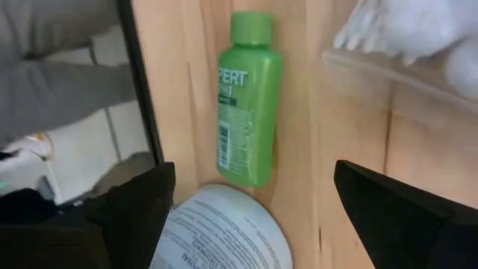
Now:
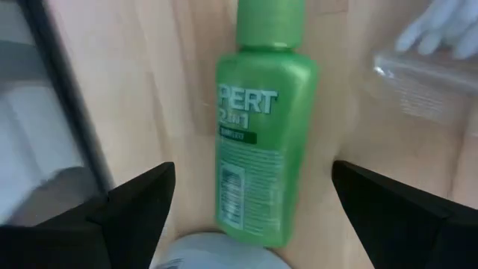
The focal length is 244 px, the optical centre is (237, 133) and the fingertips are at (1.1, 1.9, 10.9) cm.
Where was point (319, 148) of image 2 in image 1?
[293, 121]
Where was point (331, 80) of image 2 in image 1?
[298, 70]
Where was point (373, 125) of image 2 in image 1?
[327, 105]
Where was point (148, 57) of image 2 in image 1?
[188, 53]
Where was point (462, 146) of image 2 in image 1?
[391, 123]
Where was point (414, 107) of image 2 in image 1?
[346, 89]
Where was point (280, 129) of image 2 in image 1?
[250, 97]
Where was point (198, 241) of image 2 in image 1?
[210, 188]
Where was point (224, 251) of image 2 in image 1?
[226, 197]
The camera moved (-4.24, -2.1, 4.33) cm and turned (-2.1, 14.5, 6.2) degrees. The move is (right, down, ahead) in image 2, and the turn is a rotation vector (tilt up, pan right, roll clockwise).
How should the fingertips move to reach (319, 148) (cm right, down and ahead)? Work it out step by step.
Match in image 1: (293, 121)
Lens distortion: small
Without the rotation = (293, 121) rotated by (2.1, -14.5, -6.2) degrees = (228, 110)
Shift in x = 228 − 319 = -91 px
Pixels from centre = 228 − 237 = -9 px
Depth = (focal length × move right − pixels from centre × move ahead) ÷ shift = (244 × (-4.24) − (-9) × 4.33) ÷ (-91) = (-1034.56 − (-38.97)) ÷ (-91) = -995.59 ÷ (-91) = 10.9 cm
Right of the camera = (x − centre x) × depth ÷ focal length = (319 − 237) × 10.9 ÷ 244 = 3.7 cm
Down from the camera = (y − centre y) × depth ÷ focal length = (148 − 133) × 10.9 ÷ 244 = 0.7 cm
From the fingertips = (right, down, depth) − fingertips = (3.7, 0.7, 10.9) − (1.1, 1.9, 10.9) = (2.6, -1.2, 0.0) cm
Between the fingers? maybe
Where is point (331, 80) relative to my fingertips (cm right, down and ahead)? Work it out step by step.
Match in image 1: (298, 70)
Lens distortion: small
Without the rotation = (298, 70) rotated by (2.1, -14.5, -6.2) degrees = (228, 59)
Shift in x = 228 − 331 = -103 px
Pixels from centre = 228 − 237 = -9 px
Depth = (focal length × move right − pixels from centre × move ahead) ÷ shift = (244 × (-4.24) − (-9) × 4.33) ÷ (-103) = (-1034.56 − (-38.97)) ÷ (-103) = -995.59 ÷ (-103) = 9.7 cm
Right of the camera = (x − centre x) × depth ÷ focal length = (331 − 237) × 9.7 ÷ 244 = 3.7 cm
Down from the camera = (y − centre y) × depth ÷ focal length = (80 − 133) × 9.7 ÷ 244 = -2.1 cm
From the fingertips = (right, down, depth) − fingertips = (3.7, -2.1, 9.7) − (1.1, 1.9, 10.9) = (2.6, -4.0, -1.2) cm
Between the fingers? no
